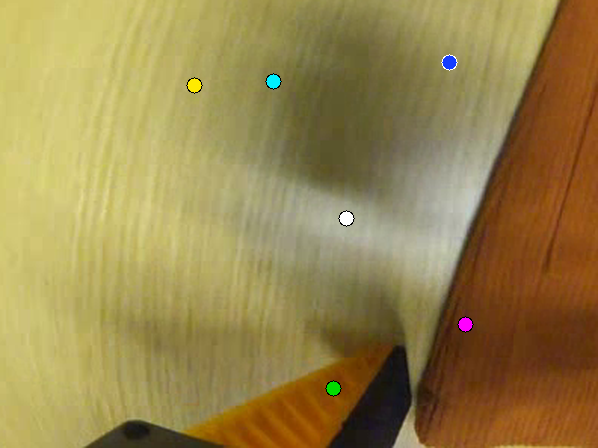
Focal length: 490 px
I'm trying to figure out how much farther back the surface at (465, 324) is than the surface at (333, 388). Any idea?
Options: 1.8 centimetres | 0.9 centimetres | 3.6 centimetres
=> 3.6 centimetres
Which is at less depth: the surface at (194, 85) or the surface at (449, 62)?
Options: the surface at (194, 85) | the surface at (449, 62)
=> the surface at (449, 62)
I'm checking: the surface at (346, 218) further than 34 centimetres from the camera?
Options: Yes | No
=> No
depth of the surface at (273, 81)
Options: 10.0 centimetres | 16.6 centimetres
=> 16.6 centimetres
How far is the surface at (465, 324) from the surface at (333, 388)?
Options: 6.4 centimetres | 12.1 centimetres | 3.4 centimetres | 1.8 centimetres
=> 6.4 centimetres
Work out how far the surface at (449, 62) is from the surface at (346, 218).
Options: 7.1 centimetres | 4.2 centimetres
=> 7.1 centimetres
